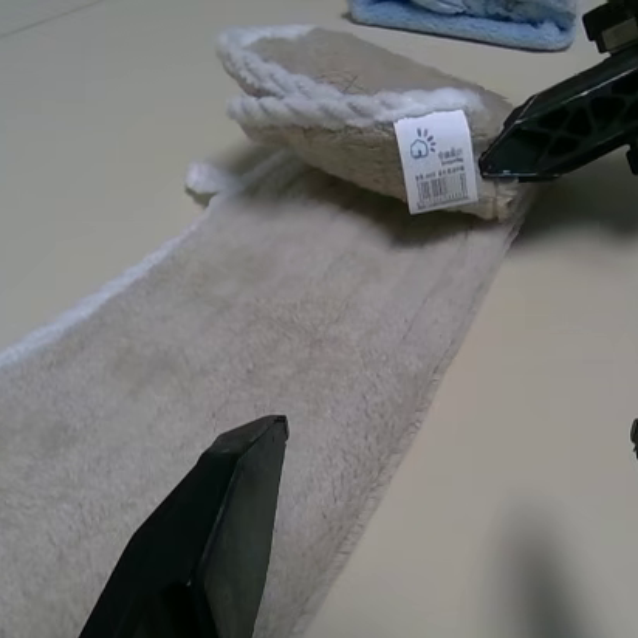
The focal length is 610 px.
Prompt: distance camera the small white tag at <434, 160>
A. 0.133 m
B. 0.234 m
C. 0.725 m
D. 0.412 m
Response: B

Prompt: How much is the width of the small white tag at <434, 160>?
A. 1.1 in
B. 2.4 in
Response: A

